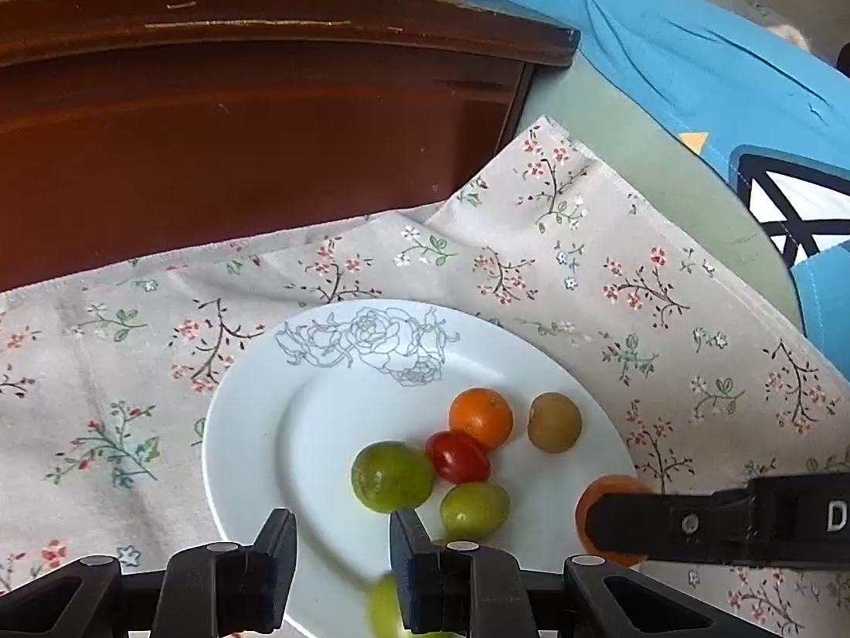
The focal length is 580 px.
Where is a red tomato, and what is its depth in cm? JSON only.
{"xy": [455, 455], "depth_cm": 23.8}
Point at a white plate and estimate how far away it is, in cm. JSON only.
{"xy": [344, 377], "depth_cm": 27.9}
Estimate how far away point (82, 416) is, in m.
0.239
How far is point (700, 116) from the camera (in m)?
0.266
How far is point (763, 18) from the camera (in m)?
0.783
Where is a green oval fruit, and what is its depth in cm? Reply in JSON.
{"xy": [391, 475], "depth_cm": 21.7}
